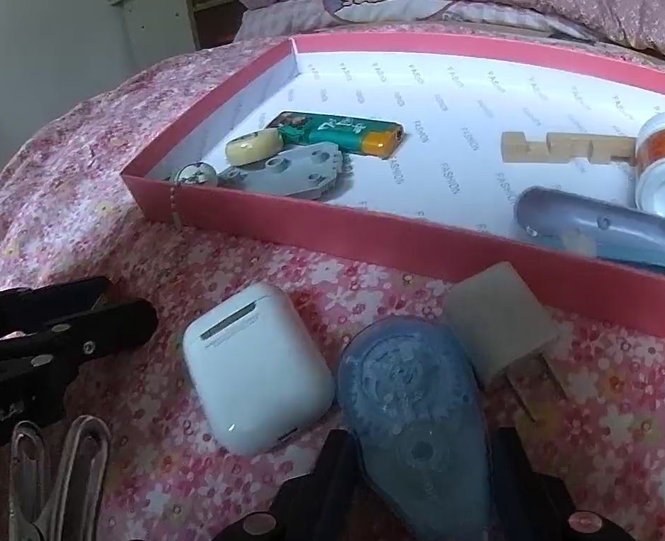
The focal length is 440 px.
Q1. Taking depth into account, what's the distance between the spot at (367, 427) and the spot at (602, 326)?
A1. 8.6 centimeters

Q2. How far is the spot at (282, 133) from where the picture was taken?
A2. 23.3 centimeters

Q3. How distant is the spot at (387, 518) from the spot at (101, 292)?
A3. 16.9 centimeters

Q4. Is the spot at (101, 292) or is the spot at (367, 427) the farther one from the camera?
A4. The spot at (101, 292)

Q5. Distance between the spot at (182, 534) and the spot at (308, 262) please
A5. 11.2 centimeters

Q6. Given the spot at (308, 262) and the spot at (602, 326), return the one closer to the camera.
A6. The spot at (602, 326)

Q7. the depth at the spot at (387, 518)?
A7. 10.7 centimeters

